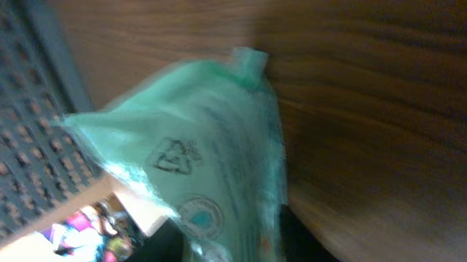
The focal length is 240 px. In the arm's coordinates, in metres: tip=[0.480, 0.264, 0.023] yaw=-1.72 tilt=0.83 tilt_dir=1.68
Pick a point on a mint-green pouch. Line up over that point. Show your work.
Mint-green pouch: at (184, 138)
Going straight down, the gripper lands at: (274, 181)
Error right in the picture ≈ -0.010 m
Error up in the picture ≈ 0.039 m
Picture right, in the arm's axes = (cos(yaw), sin(yaw)) = (cos(-1.72), sin(-1.72)) = (-0.149, -0.989)
Picture up, in the arm's axes = (-sin(yaw), cos(yaw)) = (0.989, -0.149)
Move = error right × picture right + error up × picture up = -0.010 × (-0.149, -0.989) + 0.039 × (0.989, -0.149) = (0.040, 0.004) m
Goal = tip + move = (0.480, 0.264) + (0.040, 0.004) = (0.520, 0.268) m
Length of the move = √(0.040² + 0.004²) = 0.040 m
Lined up before moving (within 0.02 m)? 0.040 ≥ 0.02, so no
